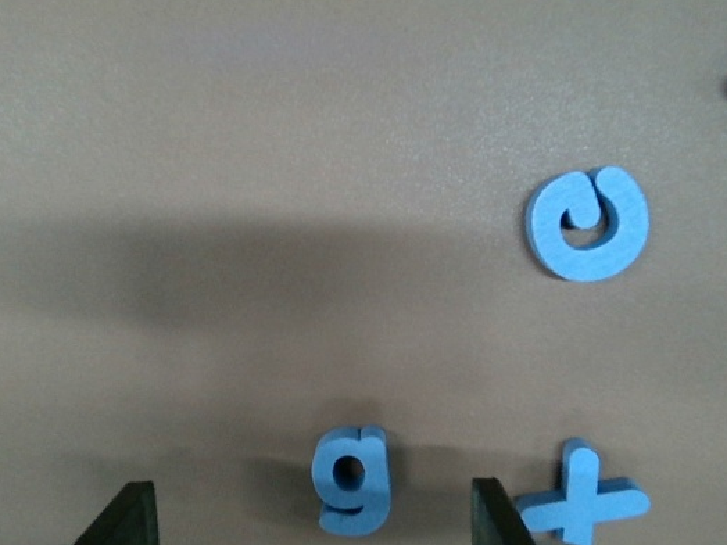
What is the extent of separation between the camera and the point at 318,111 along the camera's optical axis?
0.15 meters

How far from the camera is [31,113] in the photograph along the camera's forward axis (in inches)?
6.23

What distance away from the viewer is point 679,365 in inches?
6.24

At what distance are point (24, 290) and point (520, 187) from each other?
0.15m

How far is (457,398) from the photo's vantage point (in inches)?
6.39

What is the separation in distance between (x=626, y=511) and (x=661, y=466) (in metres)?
0.02

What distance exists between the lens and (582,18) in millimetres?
150

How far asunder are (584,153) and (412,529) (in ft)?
0.41

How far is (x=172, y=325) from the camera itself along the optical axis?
16.4 centimetres

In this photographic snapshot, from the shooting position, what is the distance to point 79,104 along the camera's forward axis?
6.20 inches

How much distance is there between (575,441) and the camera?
0.526 feet

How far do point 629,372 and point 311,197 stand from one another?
0.352 ft

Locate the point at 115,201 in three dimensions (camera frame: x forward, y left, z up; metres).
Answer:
(0.160, 0.075, 0.021)

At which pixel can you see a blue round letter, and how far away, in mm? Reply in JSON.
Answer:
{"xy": [586, 222], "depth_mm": 150}

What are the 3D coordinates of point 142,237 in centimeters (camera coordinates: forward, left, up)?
(16.1, 6.7, 1.0)
